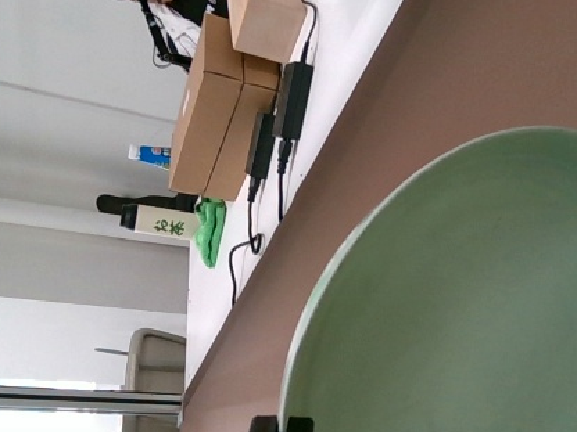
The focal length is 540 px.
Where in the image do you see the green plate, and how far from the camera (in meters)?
<500, 352>, 0.178 m
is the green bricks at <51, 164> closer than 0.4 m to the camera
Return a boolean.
I don't see the green bricks anywhere in the frame.
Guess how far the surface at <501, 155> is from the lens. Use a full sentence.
The z-distance from the camera to the surface at <501, 155> is 0.157 m.
